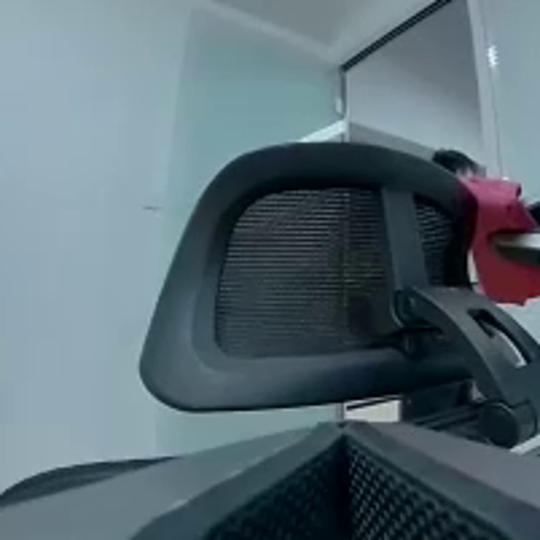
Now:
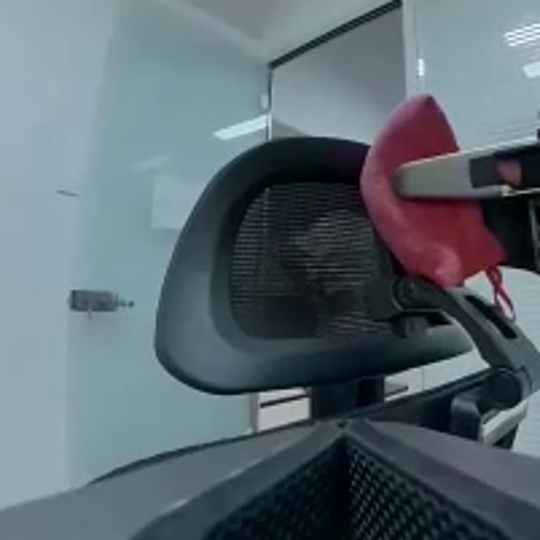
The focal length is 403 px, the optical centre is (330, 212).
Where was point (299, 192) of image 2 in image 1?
[293, 201]
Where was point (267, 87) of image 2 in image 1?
[340, 90]
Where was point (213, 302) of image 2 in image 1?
[197, 320]
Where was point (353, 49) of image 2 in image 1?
[421, 43]
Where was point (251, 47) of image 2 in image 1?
[320, 52]
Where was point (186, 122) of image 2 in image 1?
[259, 131]
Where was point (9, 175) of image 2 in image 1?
[95, 195]
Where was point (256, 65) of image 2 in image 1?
[327, 70]
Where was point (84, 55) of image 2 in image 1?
[158, 77]
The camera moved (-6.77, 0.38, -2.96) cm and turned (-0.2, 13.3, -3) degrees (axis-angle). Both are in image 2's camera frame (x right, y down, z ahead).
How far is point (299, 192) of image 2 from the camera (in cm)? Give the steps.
In image 1: (293, 201)
Lens distortion: small
Without the rotation = (293, 201) rotated by (0.2, -13.3, 3) degrees = (196, 194)
Parallax in x = 196 - 299 = -103 px
Pixels from centre = 196 - 330 = -134 px
Depth = (focal length * move right - pixels from centre * move ahead) / parallax = (403 * (-6.77) - (-134) * (-2.96)) / (-103) = (-2728.31 - 396.64) / (-103) = -3124.95 / (-103) = 30.3 cm
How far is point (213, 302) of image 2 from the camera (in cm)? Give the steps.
In image 1: (197, 320)
Lens distortion: too large to triangulate
Estimated depth ~ 25.1 cm
